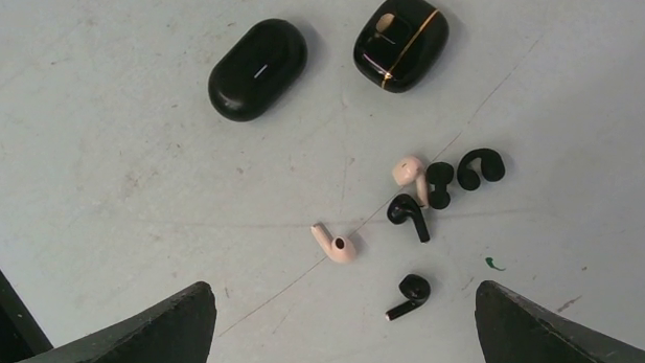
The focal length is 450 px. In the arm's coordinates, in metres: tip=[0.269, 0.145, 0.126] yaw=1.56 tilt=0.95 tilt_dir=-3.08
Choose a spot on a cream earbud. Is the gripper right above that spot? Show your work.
Cream earbud: at (339, 249)
Where the gripper would land: (365, 280)
Error right in the picture: about -0.014 m
Error up in the picture: about 0.018 m
Picture right, in the arm's axes = (cos(yaw), sin(yaw)) = (cos(1.56), sin(1.56)) = (0.011, 1.000)
Picture up, in the arm's axes = (-sin(yaw), cos(yaw)) = (-1.000, 0.011)
Move = error right * picture right + error up * picture up = -0.014 * (0.011, 1.000) + 0.018 * (-1.000, 0.011) = (-0.018, -0.014) m
Target = tip + move = (0.269, 0.145) + (-0.018, -0.014) = (0.251, 0.131) m
Length of the move = sqrt((-0.018)^2 + (-0.014)^2) = 0.023 m
Lined up (within 0.02 m)? 0.023 >= 0.02, so no
